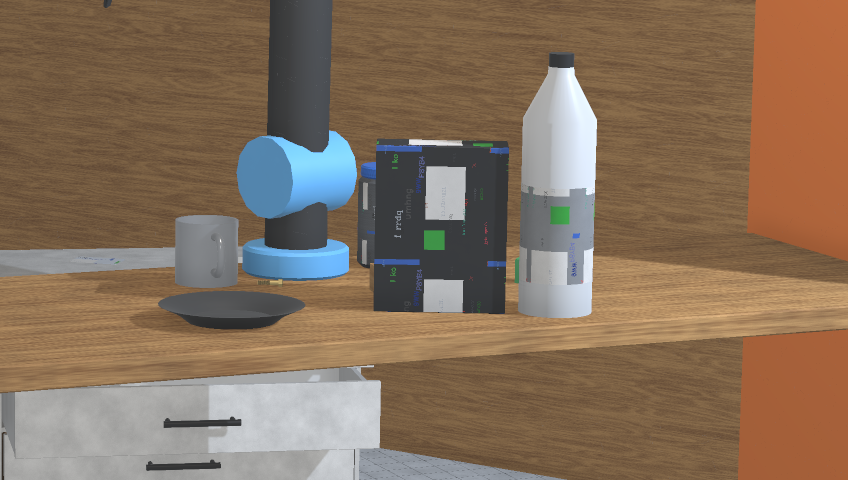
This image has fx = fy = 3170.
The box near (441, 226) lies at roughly 376 centimetres from the camera.
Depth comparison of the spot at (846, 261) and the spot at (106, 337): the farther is the spot at (846, 261).
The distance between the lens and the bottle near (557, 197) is 373 centimetres.
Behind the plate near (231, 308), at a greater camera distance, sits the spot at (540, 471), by 301 centimetres.
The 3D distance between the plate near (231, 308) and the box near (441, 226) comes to 27 centimetres.
